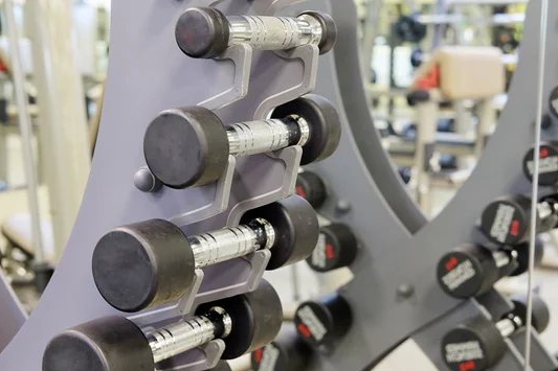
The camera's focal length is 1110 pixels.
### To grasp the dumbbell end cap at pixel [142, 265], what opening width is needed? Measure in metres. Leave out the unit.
0.098

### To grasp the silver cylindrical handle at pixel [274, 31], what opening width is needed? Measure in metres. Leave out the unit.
0.033

